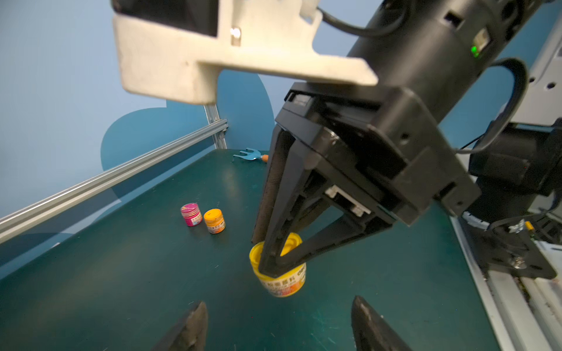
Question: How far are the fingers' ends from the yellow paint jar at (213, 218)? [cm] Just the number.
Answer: 28.0

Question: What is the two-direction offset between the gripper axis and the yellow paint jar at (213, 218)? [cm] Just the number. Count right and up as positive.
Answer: [-11.3, -11.2]

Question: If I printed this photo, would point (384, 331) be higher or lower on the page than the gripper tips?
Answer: lower

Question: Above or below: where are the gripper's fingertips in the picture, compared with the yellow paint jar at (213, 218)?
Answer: below

